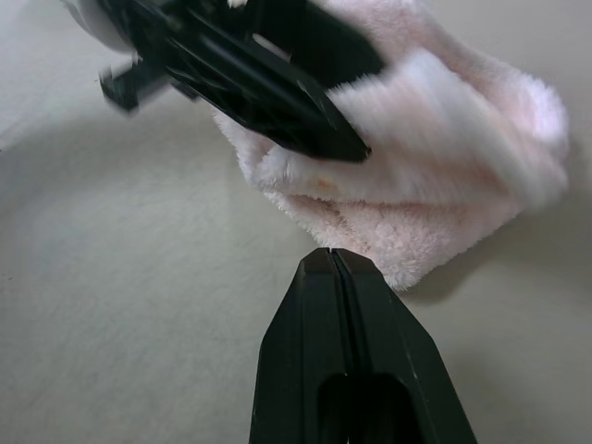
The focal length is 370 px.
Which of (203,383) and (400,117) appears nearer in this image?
(400,117)

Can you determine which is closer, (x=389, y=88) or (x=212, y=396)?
(x=389, y=88)

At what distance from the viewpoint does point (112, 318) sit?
17.4 cm

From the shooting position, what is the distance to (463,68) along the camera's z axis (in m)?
0.143

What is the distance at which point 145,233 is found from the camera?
7.87 inches

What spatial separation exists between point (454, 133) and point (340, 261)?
0.167ft

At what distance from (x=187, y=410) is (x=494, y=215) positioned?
0.139 m

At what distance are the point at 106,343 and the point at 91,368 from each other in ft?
0.039

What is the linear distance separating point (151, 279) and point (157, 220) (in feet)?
0.120

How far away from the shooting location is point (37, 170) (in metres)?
0.248

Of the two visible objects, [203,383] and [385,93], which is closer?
[385,93]

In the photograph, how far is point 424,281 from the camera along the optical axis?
0.148 meters

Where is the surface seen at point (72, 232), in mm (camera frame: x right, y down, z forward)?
(-128, 6, 210)

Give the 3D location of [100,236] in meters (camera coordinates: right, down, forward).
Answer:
(-0.109, 0.008, 0.205)

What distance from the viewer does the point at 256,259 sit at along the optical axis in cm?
17.7

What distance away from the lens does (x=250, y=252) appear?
0.180 meters

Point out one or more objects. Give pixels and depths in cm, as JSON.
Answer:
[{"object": "towel", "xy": [443, 177], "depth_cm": 11.4}]

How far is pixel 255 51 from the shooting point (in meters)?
0.116
